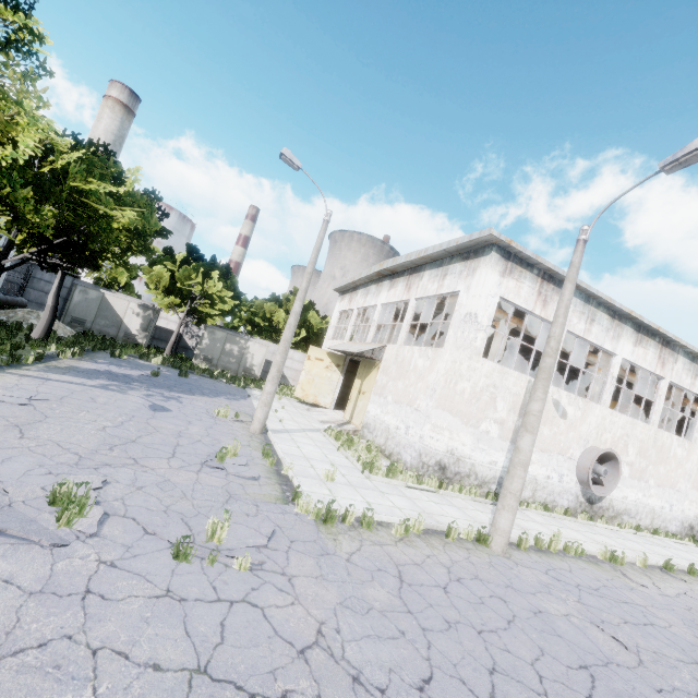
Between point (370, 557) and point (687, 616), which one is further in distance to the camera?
point (687, 616)

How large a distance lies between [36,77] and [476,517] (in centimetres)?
1805

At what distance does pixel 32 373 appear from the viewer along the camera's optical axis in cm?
1138

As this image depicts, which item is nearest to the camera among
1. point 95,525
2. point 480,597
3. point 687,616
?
point 95,525

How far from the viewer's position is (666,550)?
1567 cm

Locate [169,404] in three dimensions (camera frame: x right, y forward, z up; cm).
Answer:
(-676, 1316, -208)

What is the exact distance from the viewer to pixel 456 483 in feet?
45.4

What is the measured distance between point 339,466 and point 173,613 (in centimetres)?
847

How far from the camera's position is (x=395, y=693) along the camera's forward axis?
380 centimetres

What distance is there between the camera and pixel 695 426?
19828mm

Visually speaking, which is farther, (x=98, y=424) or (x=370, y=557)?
(x=98, y=424)

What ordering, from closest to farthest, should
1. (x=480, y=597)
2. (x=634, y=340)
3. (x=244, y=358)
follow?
(x=480, y=597)
(x=634, y=340)
(x=244, y=358)

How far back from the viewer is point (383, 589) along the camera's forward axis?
5648 mm

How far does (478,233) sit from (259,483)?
12.2m

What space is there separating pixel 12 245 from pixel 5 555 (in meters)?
13.9

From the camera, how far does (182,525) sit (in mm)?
5555

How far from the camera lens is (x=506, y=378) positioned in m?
14.5

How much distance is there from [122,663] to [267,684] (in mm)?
1359

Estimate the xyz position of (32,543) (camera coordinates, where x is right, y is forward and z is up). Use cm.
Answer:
(-386, 425, -237)

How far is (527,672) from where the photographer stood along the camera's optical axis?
479 centimetres

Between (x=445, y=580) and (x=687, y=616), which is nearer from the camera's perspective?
(x=445, y=580)

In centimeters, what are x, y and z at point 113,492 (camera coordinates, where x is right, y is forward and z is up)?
(-401, 595, -244)

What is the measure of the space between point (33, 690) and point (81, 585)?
1.23 m
